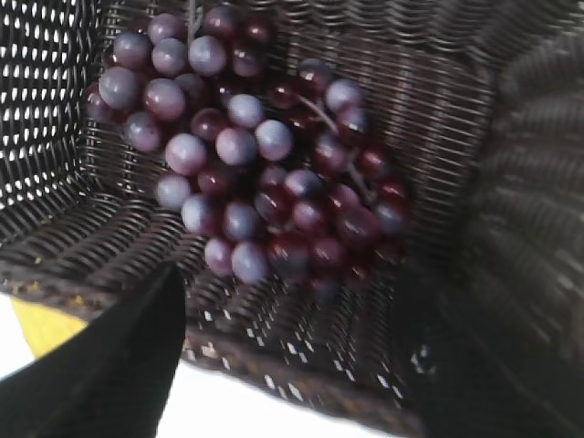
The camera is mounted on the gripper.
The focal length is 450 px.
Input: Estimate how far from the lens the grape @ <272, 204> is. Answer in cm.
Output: 23.3
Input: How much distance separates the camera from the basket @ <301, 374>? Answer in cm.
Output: 17.2
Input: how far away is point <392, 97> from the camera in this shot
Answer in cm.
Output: 24.2
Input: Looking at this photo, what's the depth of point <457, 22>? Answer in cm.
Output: 22.2
